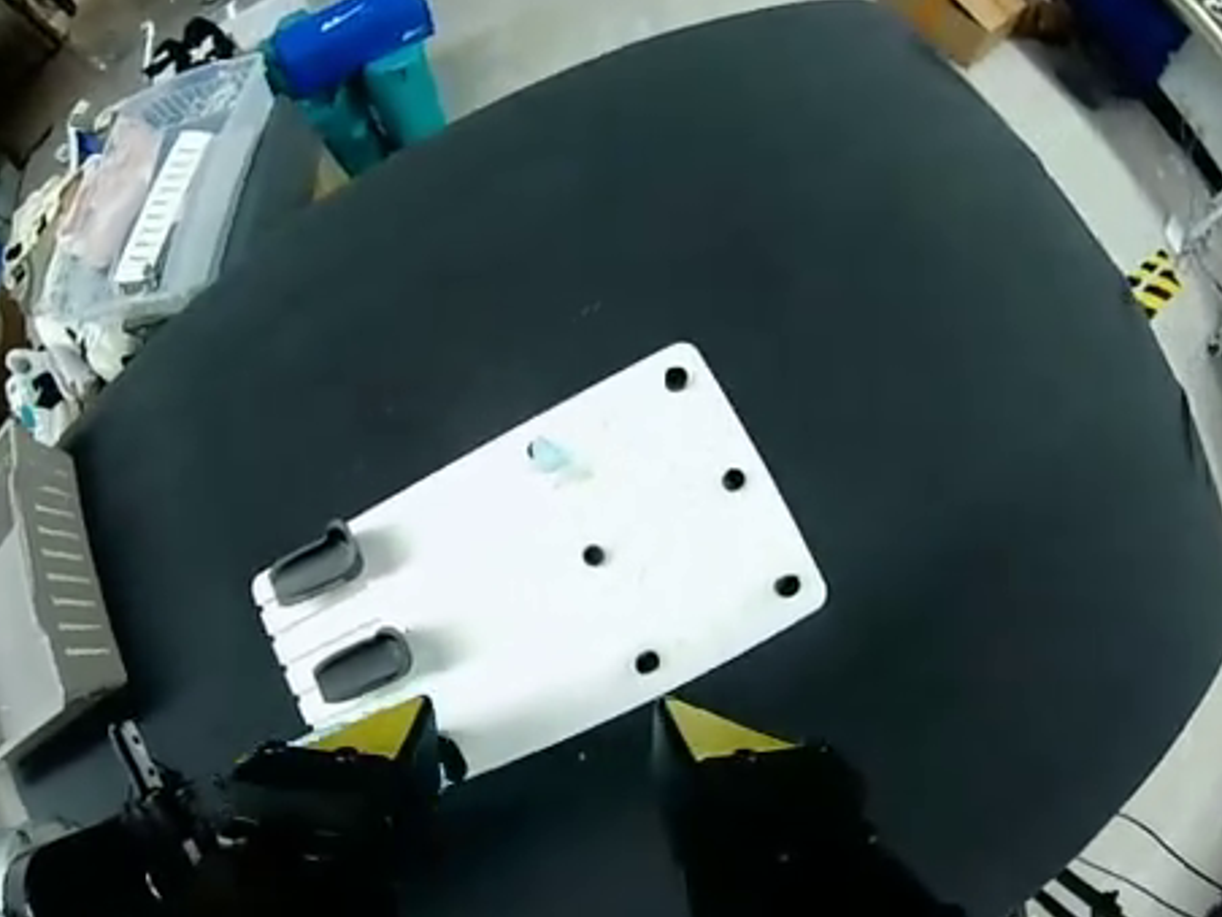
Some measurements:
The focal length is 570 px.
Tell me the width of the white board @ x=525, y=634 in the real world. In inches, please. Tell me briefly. The white board @ x=525, y=634 is roughly 6.2 inches across.
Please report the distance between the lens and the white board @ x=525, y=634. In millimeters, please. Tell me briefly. From the lens, the white board @ x=525, y=634 is about 290 millimeters away.
